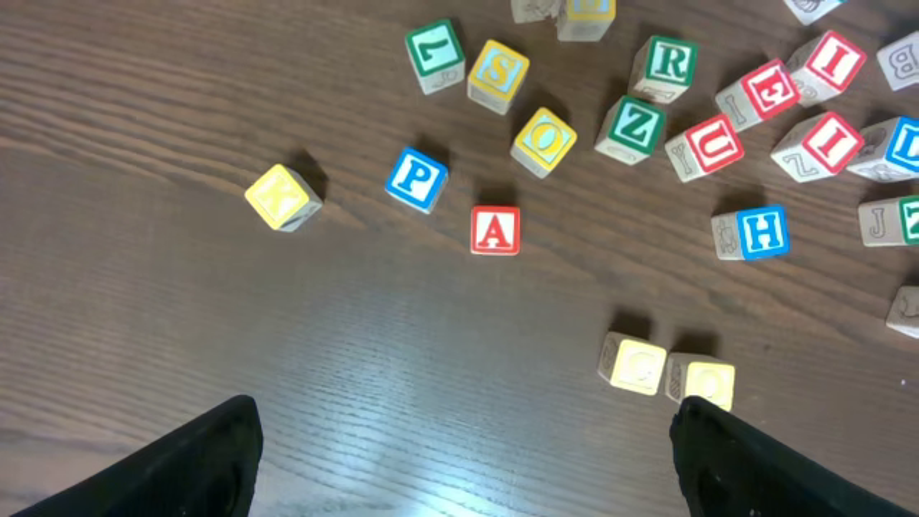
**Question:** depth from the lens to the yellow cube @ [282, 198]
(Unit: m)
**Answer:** roughly 0.286m

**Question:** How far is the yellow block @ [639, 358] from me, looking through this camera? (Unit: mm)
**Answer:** roughly 288mm

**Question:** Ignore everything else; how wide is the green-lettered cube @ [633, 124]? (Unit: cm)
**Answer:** roughly 3.4cm

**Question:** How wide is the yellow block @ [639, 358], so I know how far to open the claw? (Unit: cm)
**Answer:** roughly 2.9cm

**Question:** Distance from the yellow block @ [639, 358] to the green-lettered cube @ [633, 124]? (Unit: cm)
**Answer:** roughly 14.5cm

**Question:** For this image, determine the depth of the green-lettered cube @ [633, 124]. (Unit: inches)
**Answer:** roughly 11.3in

